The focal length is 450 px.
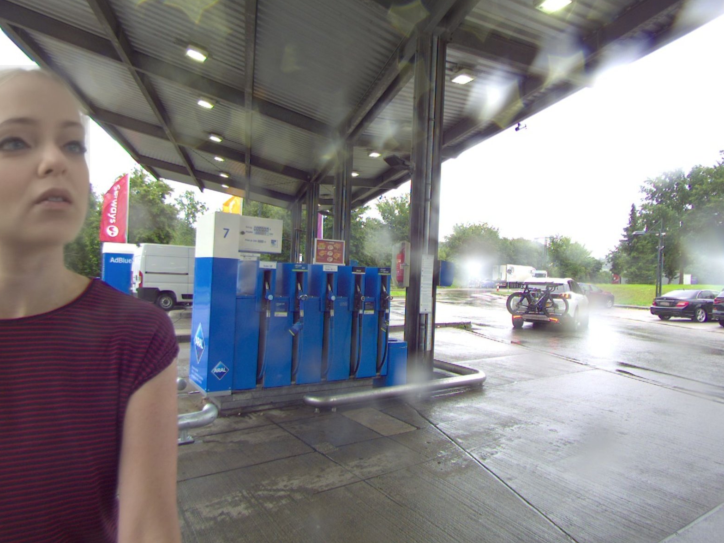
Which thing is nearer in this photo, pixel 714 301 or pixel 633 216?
pixel 714 301

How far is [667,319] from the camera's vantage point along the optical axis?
61.3 feet

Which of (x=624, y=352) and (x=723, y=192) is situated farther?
(x=723, y=192)

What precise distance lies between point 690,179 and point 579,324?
45314mm

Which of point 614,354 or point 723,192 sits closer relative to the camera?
point 614,354

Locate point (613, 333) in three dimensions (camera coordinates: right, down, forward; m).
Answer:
(7.06, 1.59, 12.08)

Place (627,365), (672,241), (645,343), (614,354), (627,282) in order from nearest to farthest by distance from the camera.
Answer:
1. (627,365)
2. (614,354)
3. (645,343)
4. (627,282)
5. (672,241)

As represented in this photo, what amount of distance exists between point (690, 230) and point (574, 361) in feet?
154

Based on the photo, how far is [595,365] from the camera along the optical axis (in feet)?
25.1

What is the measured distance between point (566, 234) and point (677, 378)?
78.3 meters

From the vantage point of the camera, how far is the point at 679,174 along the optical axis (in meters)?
49.1

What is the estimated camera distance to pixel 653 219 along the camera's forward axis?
49.8 meters

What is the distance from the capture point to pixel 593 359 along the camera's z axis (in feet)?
27.4

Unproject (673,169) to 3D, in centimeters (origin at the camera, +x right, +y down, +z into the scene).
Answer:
(3520, -1063, 4938)

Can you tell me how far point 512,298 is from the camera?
13.3 metres

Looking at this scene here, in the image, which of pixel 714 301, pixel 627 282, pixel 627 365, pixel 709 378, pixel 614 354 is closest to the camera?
pixel 709 378

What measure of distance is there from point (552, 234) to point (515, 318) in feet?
236

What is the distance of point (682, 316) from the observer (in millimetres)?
20812

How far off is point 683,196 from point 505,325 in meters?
46.6

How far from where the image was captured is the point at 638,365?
7.83 m

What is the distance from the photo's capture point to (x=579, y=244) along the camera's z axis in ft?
257

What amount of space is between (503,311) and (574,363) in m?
5.53

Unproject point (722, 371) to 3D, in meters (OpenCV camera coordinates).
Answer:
(6.26, 1.60, 7.61)
